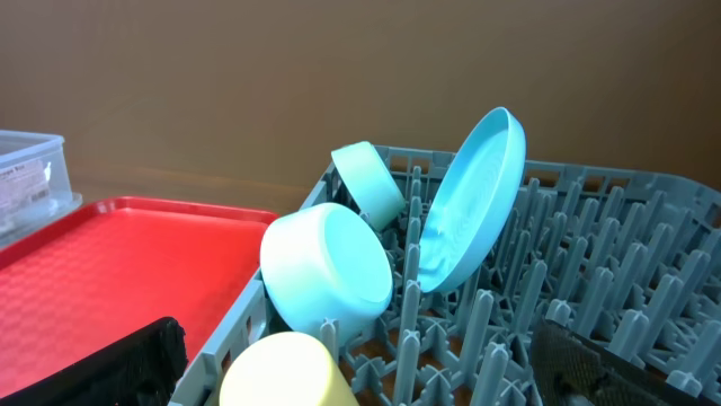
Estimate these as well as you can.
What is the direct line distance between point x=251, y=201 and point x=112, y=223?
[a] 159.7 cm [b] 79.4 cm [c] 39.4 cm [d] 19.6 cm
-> d
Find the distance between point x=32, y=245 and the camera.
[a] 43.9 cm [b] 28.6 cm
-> a
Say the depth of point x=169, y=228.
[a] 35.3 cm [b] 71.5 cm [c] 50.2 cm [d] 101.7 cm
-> c
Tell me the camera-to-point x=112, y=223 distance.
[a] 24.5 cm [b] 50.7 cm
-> b
